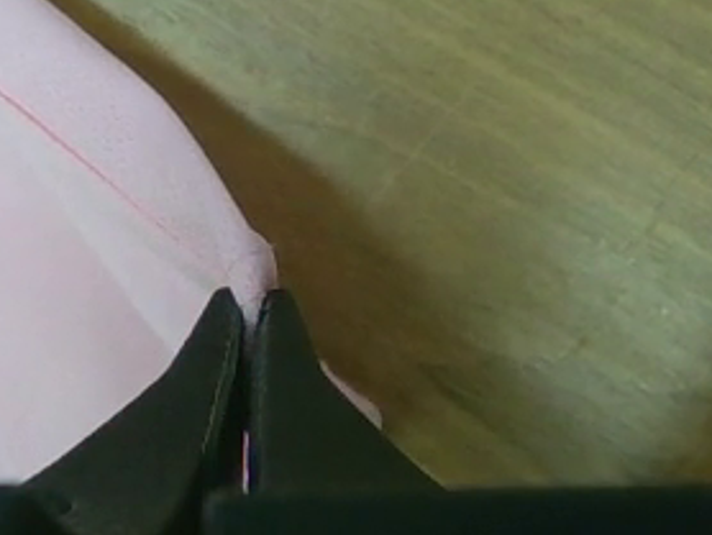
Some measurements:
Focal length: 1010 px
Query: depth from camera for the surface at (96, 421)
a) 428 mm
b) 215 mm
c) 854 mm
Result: b
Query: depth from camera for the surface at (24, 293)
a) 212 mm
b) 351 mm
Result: a
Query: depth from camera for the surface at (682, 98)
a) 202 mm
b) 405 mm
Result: a
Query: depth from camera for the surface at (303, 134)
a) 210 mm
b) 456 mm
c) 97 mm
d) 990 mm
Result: a
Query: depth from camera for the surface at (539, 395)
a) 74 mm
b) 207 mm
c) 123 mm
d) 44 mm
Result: b
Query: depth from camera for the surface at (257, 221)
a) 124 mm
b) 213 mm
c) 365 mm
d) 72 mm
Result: b
